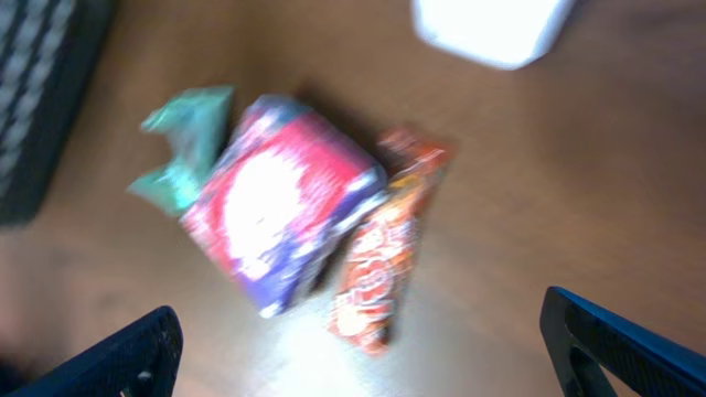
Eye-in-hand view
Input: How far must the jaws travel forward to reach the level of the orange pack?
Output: about 16.7 cm
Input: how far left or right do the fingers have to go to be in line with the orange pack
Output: right: 2.4 cm
